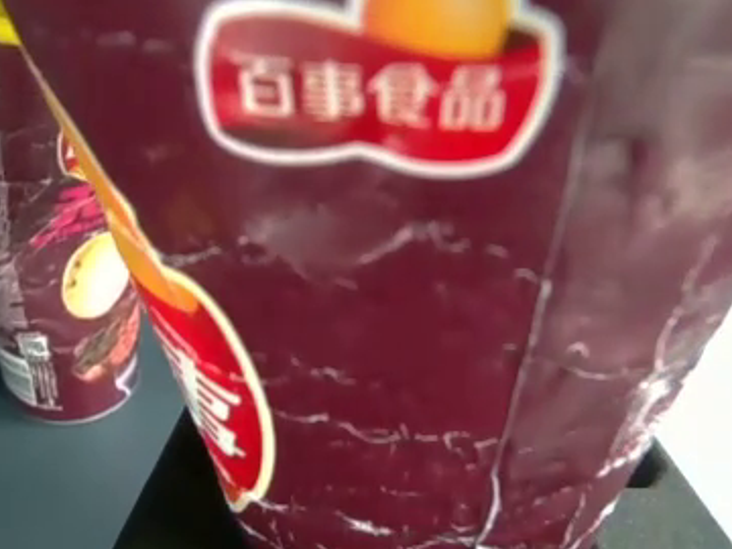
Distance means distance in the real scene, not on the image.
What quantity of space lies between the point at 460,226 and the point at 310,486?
2.8 centimetres

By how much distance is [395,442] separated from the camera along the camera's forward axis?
0.051 meters

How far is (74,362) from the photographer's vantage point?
0.302 meters

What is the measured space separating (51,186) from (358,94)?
0.237 metres

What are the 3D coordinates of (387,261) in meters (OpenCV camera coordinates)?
(0.001, -0.001, 0.041)

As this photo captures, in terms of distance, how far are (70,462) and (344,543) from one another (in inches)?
11.58

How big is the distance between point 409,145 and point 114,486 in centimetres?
31.2

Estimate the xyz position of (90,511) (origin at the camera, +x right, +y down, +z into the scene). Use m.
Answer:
(-0.125, 0.108, 0.293)

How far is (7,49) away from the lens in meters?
0.208

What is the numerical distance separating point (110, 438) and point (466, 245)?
1.066ft

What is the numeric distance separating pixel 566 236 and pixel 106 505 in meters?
0.308

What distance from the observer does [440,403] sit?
0.048m

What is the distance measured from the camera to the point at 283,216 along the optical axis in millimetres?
40

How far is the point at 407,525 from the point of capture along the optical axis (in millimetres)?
58

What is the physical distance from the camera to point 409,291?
42mm

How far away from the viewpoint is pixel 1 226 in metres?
0.249

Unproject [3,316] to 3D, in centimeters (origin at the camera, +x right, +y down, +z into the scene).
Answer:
(-15.7, 1.8, 28.2)

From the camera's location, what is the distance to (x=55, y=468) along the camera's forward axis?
307mm
